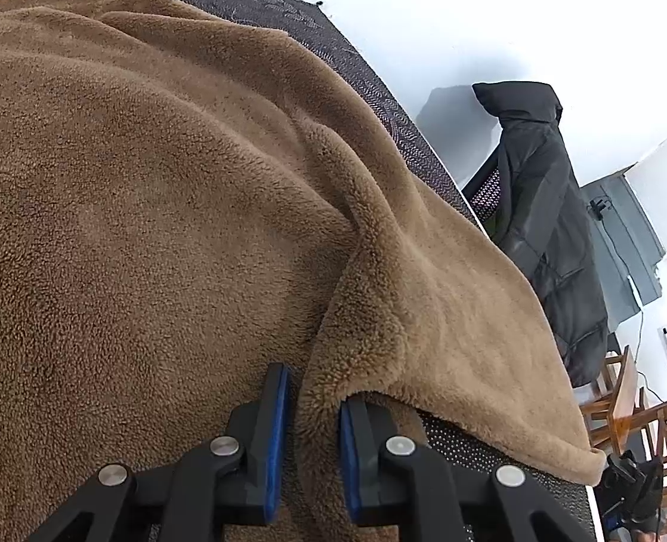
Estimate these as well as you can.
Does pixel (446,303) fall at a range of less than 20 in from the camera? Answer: yes
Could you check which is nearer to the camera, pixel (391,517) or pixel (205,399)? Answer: pixel (391,517)
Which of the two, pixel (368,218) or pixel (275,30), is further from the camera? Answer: pixel (275,30)
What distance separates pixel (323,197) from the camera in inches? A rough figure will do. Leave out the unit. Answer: 6
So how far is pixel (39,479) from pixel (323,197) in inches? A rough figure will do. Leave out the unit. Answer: 6
